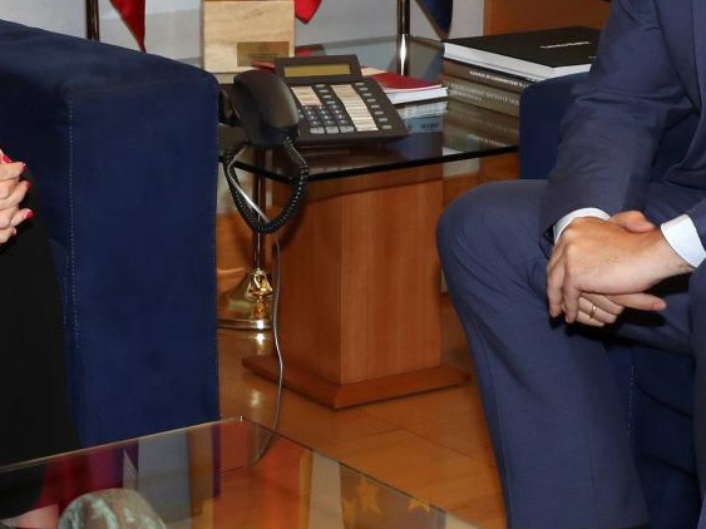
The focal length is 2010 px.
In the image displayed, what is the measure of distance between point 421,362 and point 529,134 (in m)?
0.78

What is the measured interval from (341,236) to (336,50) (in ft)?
1.52

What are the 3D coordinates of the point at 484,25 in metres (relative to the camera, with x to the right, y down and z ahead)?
(0.25, -0.46, 3.83)

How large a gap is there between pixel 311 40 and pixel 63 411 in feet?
5.08

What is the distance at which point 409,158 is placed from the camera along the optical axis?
276cm

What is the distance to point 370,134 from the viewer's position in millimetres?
2852

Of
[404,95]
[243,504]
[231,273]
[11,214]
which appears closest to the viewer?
[243,504]

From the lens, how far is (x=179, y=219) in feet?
7.98

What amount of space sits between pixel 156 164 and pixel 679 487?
2.45ft

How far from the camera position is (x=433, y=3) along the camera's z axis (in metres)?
3.52

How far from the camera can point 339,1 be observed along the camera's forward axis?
3652mm

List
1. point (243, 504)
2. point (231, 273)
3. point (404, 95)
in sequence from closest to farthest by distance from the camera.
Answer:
1. point (243, 504)
2. point (404, 95)
3. point (231, 273)

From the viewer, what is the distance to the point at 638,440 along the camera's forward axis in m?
2.40

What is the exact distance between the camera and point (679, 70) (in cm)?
235

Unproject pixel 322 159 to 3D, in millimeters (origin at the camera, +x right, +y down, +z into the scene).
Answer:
(-42, -145, 2776)

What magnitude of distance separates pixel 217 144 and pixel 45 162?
0.23m

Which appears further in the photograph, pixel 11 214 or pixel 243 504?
pixel 11 214

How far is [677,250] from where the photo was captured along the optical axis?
2.08 meters

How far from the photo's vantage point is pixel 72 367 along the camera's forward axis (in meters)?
2.42

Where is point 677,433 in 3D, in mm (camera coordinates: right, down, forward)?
(373, 194, 2341)

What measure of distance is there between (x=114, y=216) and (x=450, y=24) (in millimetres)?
1468

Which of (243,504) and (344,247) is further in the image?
(344,247)
